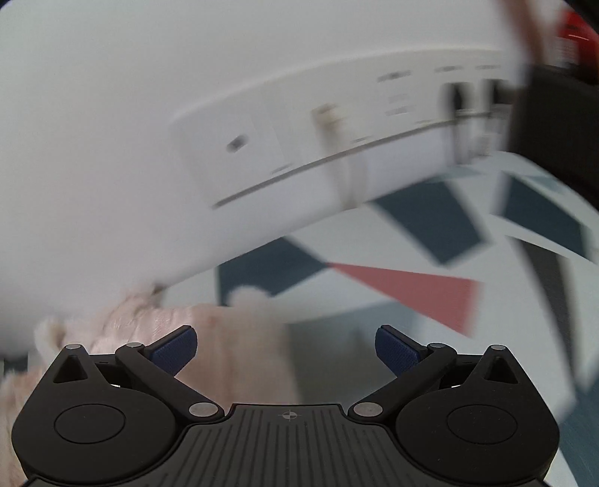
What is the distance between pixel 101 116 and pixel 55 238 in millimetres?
167

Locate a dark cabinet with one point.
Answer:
[553, 112]

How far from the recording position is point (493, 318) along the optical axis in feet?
0.554

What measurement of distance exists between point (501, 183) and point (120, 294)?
19.84 inches

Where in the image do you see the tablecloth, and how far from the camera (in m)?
[411, 277], 0.219 m

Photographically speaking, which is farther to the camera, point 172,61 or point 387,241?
point 387,241

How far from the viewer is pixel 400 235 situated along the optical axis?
253 mm

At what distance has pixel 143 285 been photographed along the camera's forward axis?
0.317m

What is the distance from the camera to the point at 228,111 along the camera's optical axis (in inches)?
8.77

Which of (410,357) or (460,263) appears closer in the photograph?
(410,357)

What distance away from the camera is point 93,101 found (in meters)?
0.178

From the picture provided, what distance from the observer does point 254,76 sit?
20.6 cm

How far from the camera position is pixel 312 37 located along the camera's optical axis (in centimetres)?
18.9

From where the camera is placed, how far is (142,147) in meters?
0.224

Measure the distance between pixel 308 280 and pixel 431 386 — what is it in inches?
7.29

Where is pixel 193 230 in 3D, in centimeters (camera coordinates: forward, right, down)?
(29.4, -10.3, -3.3)

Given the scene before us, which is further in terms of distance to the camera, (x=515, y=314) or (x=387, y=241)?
(x=387, y=241)

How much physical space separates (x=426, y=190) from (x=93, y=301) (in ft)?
1.488

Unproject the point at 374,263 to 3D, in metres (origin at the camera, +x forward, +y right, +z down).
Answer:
(0.240, 0.076, 0.002)
